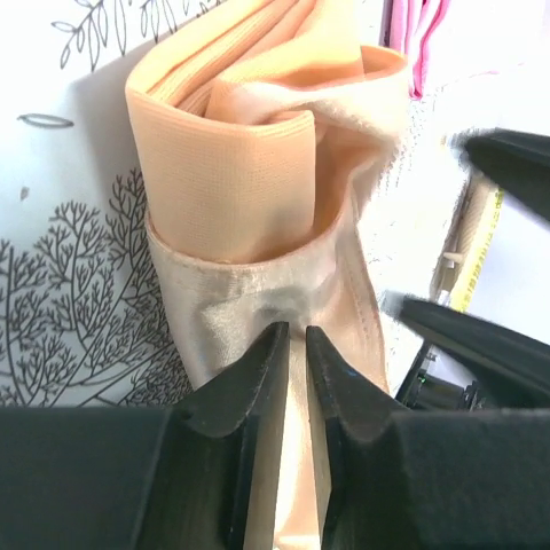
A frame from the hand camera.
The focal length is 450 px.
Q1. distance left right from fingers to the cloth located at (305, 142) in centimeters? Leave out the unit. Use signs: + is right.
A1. 0.3

